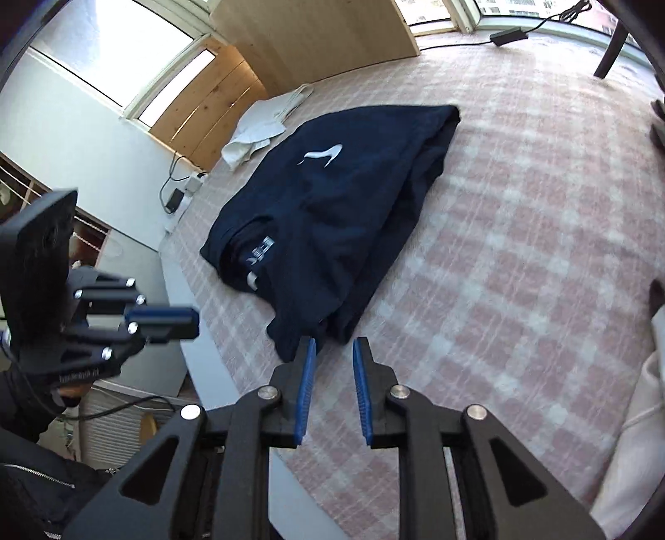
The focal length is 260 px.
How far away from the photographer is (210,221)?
0.470 meters

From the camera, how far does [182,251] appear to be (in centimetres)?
52.5

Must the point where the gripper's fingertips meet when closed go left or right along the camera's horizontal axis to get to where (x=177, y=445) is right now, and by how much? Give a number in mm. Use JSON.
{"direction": "left", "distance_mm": 47}

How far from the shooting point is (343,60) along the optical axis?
0.397 m

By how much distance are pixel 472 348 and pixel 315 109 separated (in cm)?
46.9

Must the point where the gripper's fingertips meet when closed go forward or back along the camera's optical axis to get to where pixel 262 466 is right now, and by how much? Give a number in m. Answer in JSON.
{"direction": "back", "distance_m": 0.079}

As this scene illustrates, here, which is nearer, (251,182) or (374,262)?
(374,262)

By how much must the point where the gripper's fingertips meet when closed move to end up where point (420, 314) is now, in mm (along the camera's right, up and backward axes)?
(55, 13, -28)

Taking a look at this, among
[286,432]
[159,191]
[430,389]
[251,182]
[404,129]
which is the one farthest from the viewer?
[159,191]

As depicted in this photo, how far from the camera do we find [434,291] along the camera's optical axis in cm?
15.7

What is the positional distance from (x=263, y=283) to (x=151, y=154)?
71.9 centimetres

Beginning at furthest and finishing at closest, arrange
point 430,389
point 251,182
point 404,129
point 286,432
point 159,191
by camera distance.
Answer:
point 159,191 > point 251,182 > point 404,129 > point 430,389 > point 286,432

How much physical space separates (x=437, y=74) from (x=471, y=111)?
126 millimetres

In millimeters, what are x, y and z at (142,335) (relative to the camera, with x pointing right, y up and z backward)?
(-164, -49, -171)

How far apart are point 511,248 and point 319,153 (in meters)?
0.201

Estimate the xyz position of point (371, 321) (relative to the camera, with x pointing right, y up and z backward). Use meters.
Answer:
(0.026, -0.030, -0.176)

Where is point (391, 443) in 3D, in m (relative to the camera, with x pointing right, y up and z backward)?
(0.017, -0.050, -0.064)

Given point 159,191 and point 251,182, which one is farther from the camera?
point 159,191

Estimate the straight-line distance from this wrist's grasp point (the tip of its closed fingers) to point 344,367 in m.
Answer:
0.052

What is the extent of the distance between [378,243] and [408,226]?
0.025 m

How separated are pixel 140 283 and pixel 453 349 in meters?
0.881

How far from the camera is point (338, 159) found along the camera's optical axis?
0.713 feet

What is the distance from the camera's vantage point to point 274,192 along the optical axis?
29.0cm

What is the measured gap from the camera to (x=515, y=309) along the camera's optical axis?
0.396 feet

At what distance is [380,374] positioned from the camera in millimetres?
90

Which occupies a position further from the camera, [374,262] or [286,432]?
[374,262]

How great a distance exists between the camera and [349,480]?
0.438 ft
